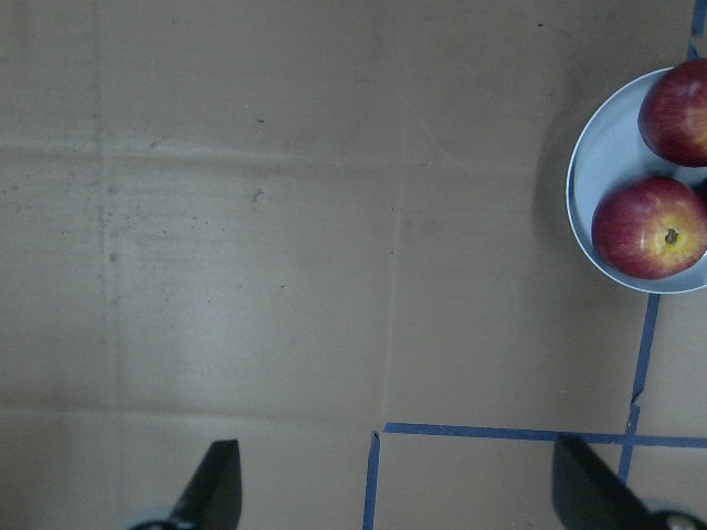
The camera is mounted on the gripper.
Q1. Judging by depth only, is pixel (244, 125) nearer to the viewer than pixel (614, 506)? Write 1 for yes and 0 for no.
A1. 0

